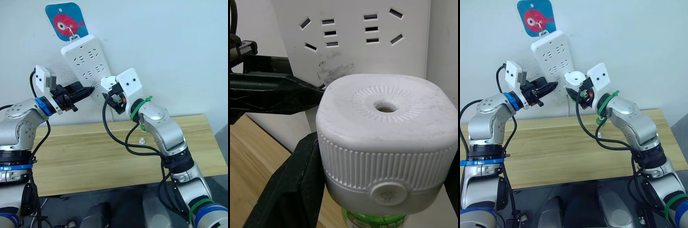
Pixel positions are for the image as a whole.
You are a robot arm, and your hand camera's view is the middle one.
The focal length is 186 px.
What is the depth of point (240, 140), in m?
0.440
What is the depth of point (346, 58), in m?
0.110
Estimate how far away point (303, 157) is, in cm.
6.9
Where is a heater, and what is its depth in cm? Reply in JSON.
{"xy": [388, 142], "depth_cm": 5.9}
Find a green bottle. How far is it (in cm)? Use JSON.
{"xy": [375, 221], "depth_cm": 8.9}
